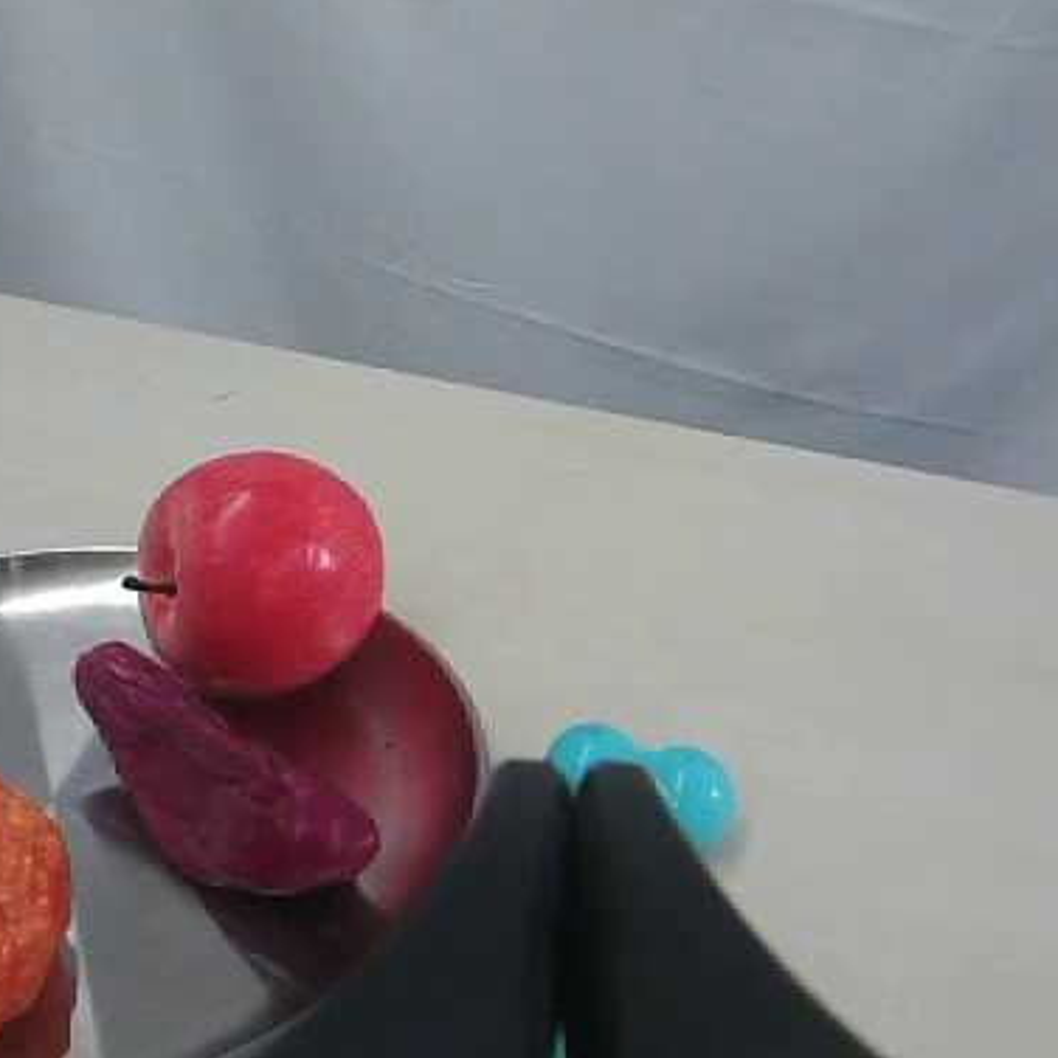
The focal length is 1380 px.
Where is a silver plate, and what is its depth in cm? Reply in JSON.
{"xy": [178, 980], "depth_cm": 35.7}
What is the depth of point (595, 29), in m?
0.972
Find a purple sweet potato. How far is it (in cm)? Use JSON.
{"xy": [234, 811], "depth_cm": 38.0}
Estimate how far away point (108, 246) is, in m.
1.075
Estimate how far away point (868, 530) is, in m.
0.616
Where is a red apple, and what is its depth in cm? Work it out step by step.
Position in the image: (257, 578)
Edge pixels: (145, 619), (374, 525)
Apparent size = sqrt((374 - 145)**2 + (619 - 525)**2) = 248 px
Real size ~ 8.0 cm
Depth = focal length * real size / apparent size = 1380 * 8.0 / 248 = 44.5 cm
